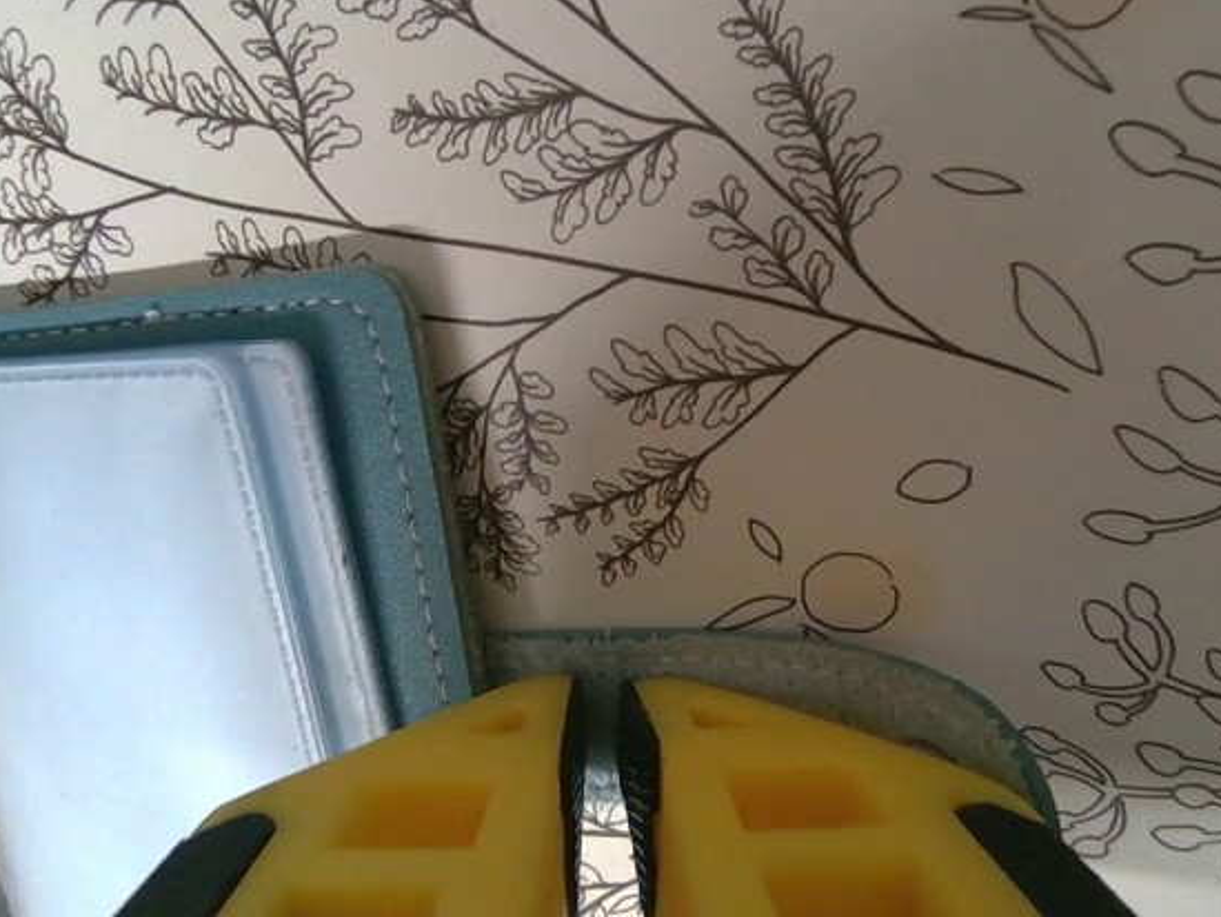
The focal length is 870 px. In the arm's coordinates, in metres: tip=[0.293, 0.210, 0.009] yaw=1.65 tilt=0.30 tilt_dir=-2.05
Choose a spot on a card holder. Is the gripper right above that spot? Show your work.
Card holder: pixel (116, 540)
Where the gripper would land: (610, 713)
Gap right in the picture ≈ -0.057 m
Gap up in the picture ≈ 0.017 m
Picture right, in the arm's axes = (cos(yaw), sin(yaw)) = (cos(1.65), sin(1.65)) = (-0.079, 0.997)
Picture up, in the arm's axes = (-sin(yaw), cos(yaw)) = (-0.997, -0.079)
Move = gap right · picture right + gap up · picture up = -0.057 · (-0.079, 0.997) + 0.017 · (-0.997, -0.079) = (-0.012, -0.058) m
New position = tip + move = (0.293, 0.210) + (-0.012, -0.058) = (0.281, 0.152) m
Length of the move = √((-0.012)² + (-0.058)²) = 0.059 m
Lined up (within 0.02 m)? 0.059 ≥ 0.02, so no
